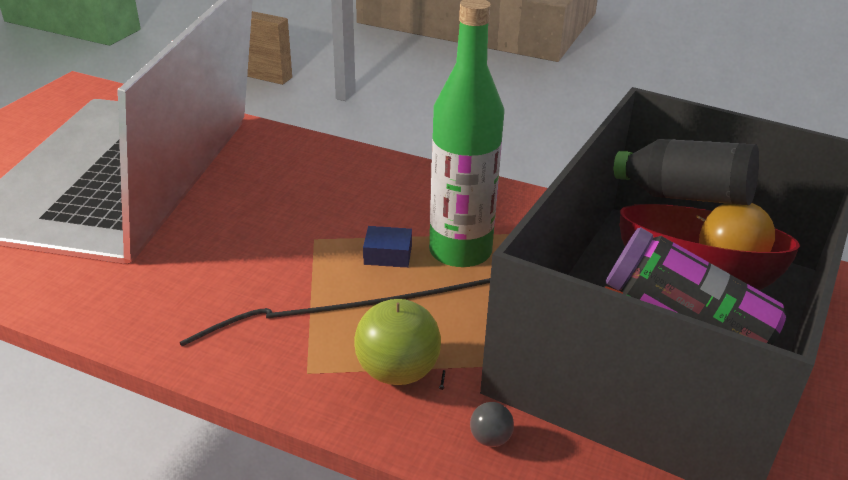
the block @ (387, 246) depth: 37.4 inches
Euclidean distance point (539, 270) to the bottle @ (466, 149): 8.9 inches
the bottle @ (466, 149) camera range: 34.3 inches
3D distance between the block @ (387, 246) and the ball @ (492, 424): 11.4 inches
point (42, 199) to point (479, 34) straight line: 23.5 inches
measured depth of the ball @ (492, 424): 28.6 inches
